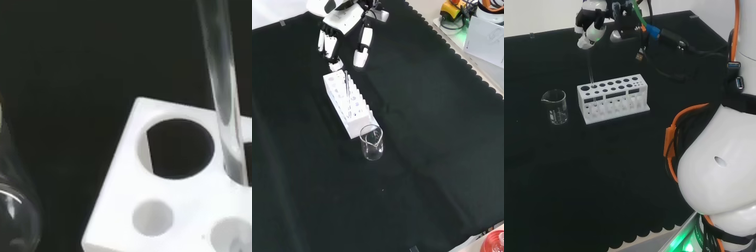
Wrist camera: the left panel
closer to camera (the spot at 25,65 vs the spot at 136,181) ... the spot at 136,181
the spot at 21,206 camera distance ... 34.2cm
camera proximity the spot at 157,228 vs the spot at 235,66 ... the spot at 157,228
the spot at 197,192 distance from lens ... 28.0cm
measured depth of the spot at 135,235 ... 27.3cm
